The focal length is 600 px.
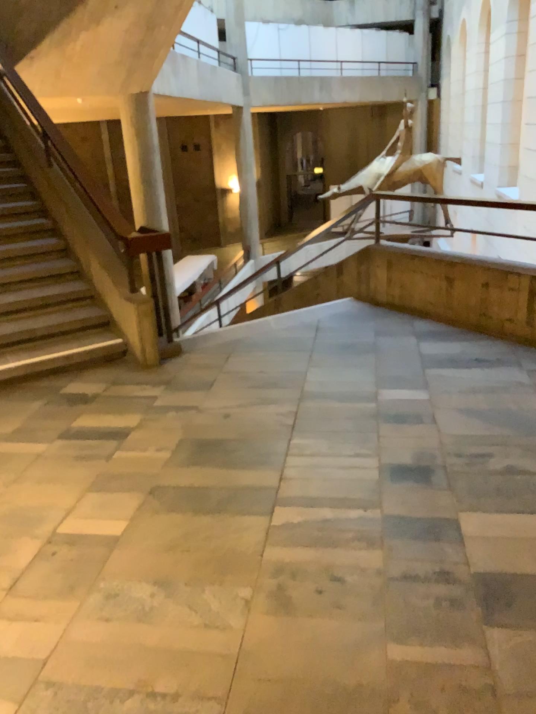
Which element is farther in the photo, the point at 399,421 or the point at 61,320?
the point at 61,320

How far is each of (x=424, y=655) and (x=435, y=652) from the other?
0.04 m

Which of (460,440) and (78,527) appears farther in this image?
(460,440)

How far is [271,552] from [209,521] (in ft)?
1.12

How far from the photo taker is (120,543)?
7.95 ft

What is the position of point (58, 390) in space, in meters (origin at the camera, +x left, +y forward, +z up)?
(1.38, 3.98, -0.27)

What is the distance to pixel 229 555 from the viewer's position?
2.31 meters

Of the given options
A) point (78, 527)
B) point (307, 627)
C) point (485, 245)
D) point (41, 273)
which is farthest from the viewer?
point (41, 273)

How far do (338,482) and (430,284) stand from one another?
262 cm

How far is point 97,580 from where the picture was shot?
7.32ft

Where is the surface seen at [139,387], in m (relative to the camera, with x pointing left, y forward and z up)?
(0.84, 3.97, -0.26)

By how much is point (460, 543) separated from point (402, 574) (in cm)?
30

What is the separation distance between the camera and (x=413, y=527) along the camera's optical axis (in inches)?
94.1

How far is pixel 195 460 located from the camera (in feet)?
9.92

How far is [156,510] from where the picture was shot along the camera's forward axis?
2.63m

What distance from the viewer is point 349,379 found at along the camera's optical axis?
386 centimetres

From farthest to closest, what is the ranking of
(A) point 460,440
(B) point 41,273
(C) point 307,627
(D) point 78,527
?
1. (B) point 41,273
2. (A) point 460,440
3. (D) point 78,527
4. (C) point 307,627

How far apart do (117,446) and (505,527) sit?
76.7 inches

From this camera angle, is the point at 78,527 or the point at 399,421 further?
the point at 399,421

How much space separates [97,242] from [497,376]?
3078 millimetres

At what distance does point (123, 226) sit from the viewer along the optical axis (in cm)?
439

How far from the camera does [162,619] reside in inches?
79.8

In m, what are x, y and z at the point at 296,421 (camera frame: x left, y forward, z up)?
(-0.16, 3.36, -0.40)
